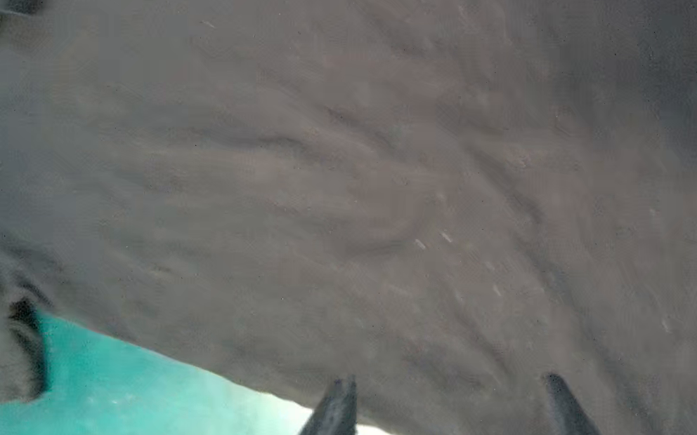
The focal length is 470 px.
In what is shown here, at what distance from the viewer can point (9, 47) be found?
12.83 inches

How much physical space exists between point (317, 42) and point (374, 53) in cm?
3.0

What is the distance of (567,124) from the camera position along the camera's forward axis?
163 millimetres

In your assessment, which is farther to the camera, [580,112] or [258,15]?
[258,15]

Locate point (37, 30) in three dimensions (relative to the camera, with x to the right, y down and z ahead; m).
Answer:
(-0.181, -0.108, 0.310)

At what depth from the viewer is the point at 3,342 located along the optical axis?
14.90 inches

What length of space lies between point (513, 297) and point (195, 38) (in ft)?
0.636

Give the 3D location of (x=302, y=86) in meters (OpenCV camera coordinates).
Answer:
(-0.020, -0.058, 0.221)

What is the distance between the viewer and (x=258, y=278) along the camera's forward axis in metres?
0.254

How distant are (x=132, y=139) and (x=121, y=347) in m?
0.114

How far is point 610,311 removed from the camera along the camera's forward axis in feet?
0.552

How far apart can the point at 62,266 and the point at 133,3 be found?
0.522 ft

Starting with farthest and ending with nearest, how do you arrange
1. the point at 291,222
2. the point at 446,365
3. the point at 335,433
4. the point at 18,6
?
the point at 18,6 > the point at 291,222 > the point at 446,365 > the point at 335,433

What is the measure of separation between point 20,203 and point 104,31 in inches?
5.00

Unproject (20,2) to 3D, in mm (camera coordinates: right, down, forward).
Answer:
(-191, -123, 308)

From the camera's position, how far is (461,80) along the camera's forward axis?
181 millimetres

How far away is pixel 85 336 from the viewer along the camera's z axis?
0.333 m

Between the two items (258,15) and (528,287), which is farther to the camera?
(258,15)

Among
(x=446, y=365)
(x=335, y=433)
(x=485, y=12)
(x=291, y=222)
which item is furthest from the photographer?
(x=291, y=222)

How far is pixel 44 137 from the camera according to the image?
1.058ft

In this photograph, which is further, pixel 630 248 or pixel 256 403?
pixel 256 403

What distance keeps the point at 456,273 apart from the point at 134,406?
21.8cm

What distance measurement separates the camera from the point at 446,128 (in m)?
0.188
